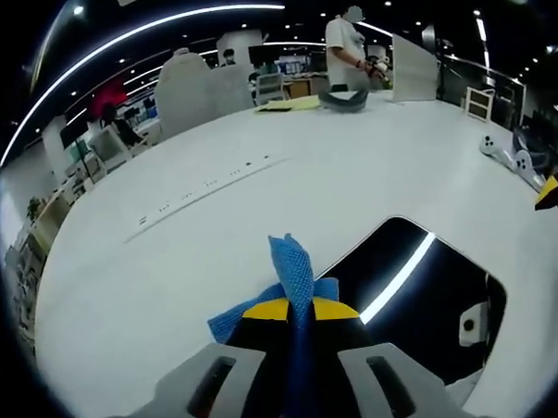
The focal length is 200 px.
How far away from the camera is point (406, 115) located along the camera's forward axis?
1.658 ft

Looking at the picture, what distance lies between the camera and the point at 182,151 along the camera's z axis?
485 millimetres

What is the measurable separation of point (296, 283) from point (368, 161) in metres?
0.24

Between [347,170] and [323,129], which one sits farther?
[323,129]

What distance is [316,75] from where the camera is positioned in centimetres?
409.0

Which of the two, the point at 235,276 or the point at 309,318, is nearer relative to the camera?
the point at 309,318

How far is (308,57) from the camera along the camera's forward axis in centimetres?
456.6

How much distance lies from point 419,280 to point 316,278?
0.08 m

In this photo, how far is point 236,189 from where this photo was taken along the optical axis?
0.27 m

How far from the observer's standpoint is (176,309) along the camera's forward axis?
0.14 metres

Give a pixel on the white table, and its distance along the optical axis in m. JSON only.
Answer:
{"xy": [266, 199], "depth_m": 0.238}

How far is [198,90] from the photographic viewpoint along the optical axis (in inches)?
28.45

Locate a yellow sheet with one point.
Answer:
(291,104)

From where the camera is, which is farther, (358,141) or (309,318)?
(358,141)

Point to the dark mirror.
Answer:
[423,305]

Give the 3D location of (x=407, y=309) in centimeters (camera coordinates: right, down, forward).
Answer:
(8.9, 7.1, 10.2)

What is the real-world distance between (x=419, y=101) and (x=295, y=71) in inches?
204.56

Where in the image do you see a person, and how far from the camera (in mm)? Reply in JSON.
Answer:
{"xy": [345, 51], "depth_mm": 955}

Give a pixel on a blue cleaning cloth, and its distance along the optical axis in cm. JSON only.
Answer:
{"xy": [293, 280], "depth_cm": 11.0}

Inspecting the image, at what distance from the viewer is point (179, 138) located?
638 mm

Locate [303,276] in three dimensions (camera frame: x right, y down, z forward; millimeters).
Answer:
(15, 40, 112)

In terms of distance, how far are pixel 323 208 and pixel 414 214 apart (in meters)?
0.10
